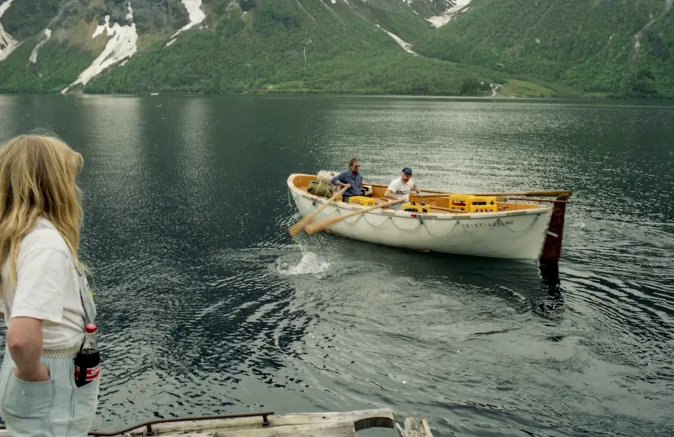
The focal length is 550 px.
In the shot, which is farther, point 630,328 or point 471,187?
point 471,187

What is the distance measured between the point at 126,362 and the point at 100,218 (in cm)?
1780

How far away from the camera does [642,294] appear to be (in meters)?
19.8

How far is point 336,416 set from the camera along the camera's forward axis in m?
8.49

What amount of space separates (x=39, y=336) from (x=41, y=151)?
4.71ft

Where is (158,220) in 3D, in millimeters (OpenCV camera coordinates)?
(-9998, 121, 31162)

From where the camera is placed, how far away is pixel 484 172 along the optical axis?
47482 millimetres

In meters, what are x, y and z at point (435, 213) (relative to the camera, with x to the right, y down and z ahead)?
(4.40, -0.24, 24.13)

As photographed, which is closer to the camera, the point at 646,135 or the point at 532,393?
the point at 532,393

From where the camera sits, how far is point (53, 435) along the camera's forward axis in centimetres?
472

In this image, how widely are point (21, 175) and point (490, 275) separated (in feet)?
66.7

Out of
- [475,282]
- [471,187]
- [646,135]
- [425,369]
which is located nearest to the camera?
[425,369]

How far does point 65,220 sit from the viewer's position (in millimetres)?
4573

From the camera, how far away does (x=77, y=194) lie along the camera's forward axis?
4873 millimetres

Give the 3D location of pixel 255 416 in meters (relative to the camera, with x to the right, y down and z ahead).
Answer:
(-1.37, 3.34, 9.38)

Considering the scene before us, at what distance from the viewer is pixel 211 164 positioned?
49.6 meters

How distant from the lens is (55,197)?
4.47 metres

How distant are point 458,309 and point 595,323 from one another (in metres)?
4.47

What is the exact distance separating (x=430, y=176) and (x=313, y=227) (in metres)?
21.0

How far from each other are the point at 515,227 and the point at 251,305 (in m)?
11.3

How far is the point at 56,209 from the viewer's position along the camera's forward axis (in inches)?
178

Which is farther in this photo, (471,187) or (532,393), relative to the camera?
(471,187)

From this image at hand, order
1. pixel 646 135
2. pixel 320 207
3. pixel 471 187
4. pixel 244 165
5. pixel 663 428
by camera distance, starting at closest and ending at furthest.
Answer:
pixel 663 428
pixel 320 207
pixel 471 187
pixel 244 165
pixel 646 135
